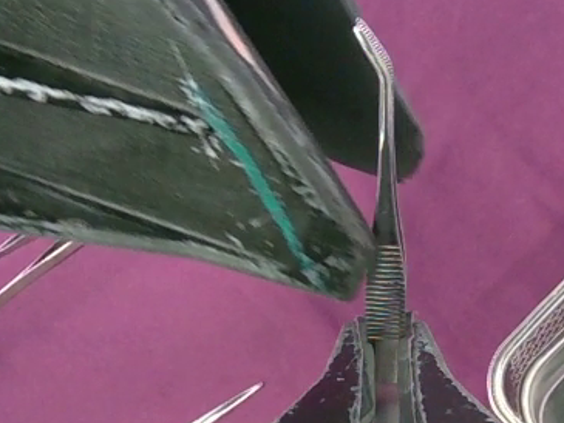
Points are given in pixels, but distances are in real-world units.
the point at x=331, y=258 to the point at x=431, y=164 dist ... 33.1 centimetres.
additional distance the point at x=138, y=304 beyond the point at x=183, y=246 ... 34.3 centimetres.
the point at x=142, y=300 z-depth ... 46.0 centimetres.
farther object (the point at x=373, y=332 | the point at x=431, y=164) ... The point at x=431, y=164.
